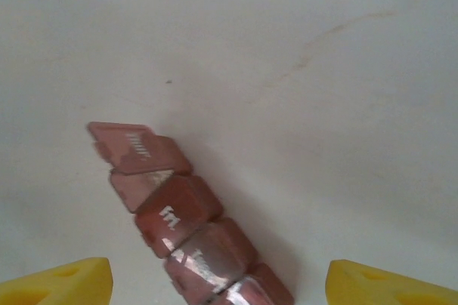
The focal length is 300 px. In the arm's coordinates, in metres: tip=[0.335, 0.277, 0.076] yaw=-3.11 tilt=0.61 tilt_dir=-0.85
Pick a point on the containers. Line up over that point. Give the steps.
Containers: at (193, 235)
Going straight down, the gripper lands at: (266, 232)
Gap right in the picture: about -0.030 m
Gap up in the picture: about 0.001 m
Picture right, in the arm's axes = (cos(yaw), sin(yaw)) = (cos(-3.11), sin(-3.11)) = (-1.000, -0.032)
Picture up, in the arm's axes = (-sin(yaw), cos(yaw)) = (0.032, -1.000)
Move = gap right * picture right + gap up * picture up = -0.030 * (-1.000, -0.032) + 0.001 * (0.032, -1.000) = (0.030, 0.000) m
New position = tip + move = (0.335, 0.277) + (0.030, 0.000) = (0.365, 0.277) m
Distance to move = sqrt(0.030^2 + 0.000^2) = 0.030 m
Lined up before moving (within 0.02 m)? 0.030 >= 0.02, so no
